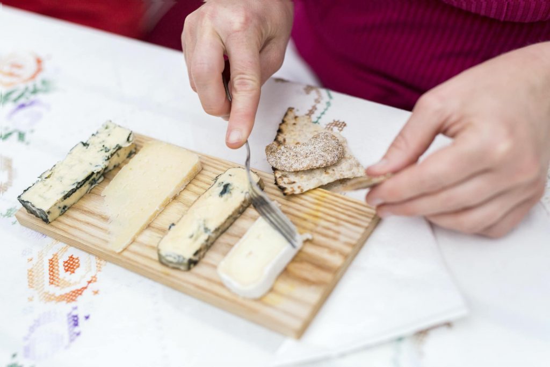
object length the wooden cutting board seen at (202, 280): 197 mm
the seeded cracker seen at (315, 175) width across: 49 mm
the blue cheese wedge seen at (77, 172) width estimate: 26 mm
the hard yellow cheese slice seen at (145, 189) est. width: 36 mm
